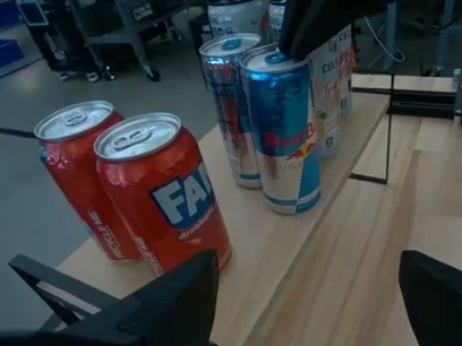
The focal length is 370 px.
Q1. If the image is cropped to the columns between its right edge and the red can at (x=68, y=131)'s center, is the blue can at (x=276, y=75)'s center inside the crop?
A1. Yes

Q2. Sweeping across the image from its left edge, which of the red can at (x=68, y=131) or the blue can at (x=276, y=75) would the gripper draw level with first?
A2. The red can

Q3. Sliding a ruler held flat across the picture from its bottom edge upward, which of the red can at (x=68, y=131) or the silver-topped can at (x=221, y=51) does the ruler reach first?
A3. The red can

